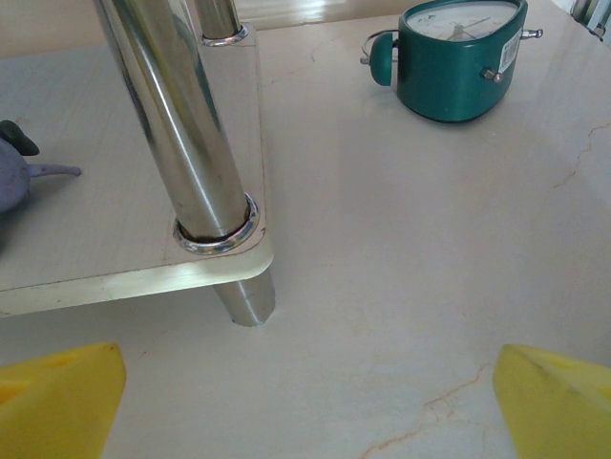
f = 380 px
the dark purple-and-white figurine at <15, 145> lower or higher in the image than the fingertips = higher
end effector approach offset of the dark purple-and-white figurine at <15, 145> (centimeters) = 7.6
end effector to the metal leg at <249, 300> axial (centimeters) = 6.4
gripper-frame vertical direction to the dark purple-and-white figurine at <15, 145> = up
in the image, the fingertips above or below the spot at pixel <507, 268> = below
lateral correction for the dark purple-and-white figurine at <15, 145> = left
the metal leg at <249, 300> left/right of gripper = left
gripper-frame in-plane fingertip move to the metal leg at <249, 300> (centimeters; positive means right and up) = -2.6, -3.0
